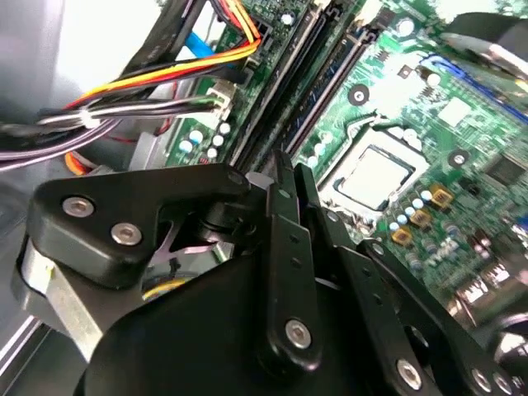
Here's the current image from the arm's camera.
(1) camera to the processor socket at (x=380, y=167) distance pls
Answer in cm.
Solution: 19.9 cm
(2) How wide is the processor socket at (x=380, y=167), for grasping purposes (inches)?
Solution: 2.2 in
